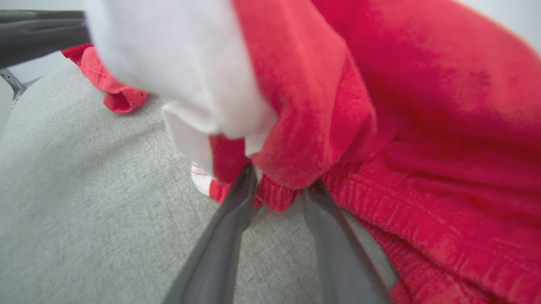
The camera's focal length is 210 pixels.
1. From the camera, how far is the surface at <120, 110>? No need to be exact. Tell me briefly.
Looks like 15 cm.
2. The surface at <54, 199> and the surface at <131, 131>: how much farther off is the second one? No need to be exact. Tell me briefly.
It's 3 cm deeper.
3. The surface at <133, 103> is it farther from camera than the surface at <77, 169>? (yes/no)
Yes
4. Which object lies further away from the lens, the surface at <53, 162> or the surface at <53, 74>? Tell me briefly.
I think the surface at <53, 74>.
